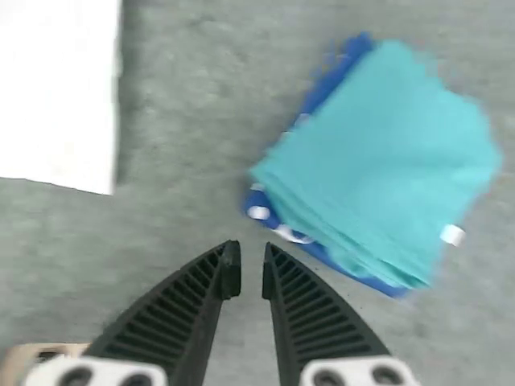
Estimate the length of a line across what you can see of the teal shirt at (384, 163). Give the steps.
Actual size ≈ 16.2 cm
Opposite edges: (317, 258), (442, 84)
Size in pixels = √((442 − 317)² + (258 − 84)²) = 214 px
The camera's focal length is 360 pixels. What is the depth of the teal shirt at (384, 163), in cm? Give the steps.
Distance from the camera = focal length × actual size / size in pixels = 360 × 16.2 / 214 = 27.3 cm
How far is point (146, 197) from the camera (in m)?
0.266
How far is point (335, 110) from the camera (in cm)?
26.2
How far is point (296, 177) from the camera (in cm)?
24.9
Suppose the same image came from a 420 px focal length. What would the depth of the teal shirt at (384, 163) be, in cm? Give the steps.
Distance from the camera = focal length × actual size / size in pixels = 420 × 16.2 / 214 = 31.8 cm
